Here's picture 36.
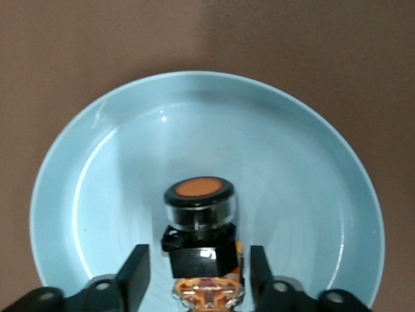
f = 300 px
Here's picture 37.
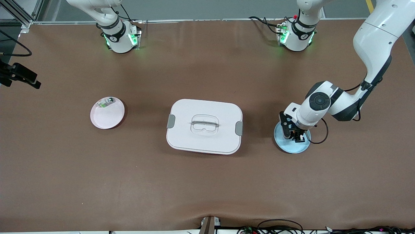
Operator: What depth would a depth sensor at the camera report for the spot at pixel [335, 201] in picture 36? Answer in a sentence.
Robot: The spot at pixel [335, 201] in picture 36 sits 148 millimetres from the camera.
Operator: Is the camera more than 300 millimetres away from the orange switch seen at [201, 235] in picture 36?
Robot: No.
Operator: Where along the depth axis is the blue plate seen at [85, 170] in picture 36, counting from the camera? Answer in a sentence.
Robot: Relative to the camera, the blue plate seen at [85, 170] in picture 36 sits at a depth of 163 millimetres.
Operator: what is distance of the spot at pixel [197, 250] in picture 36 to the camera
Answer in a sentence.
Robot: The spot at pixel [197, 250] in picture 36 appears at a camera distance of 136 millimetres.
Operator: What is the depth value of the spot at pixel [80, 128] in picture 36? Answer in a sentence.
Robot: The estimated depth of the spot at pixel [80, 128] in picture 36 from the camera is 152 millimetres.
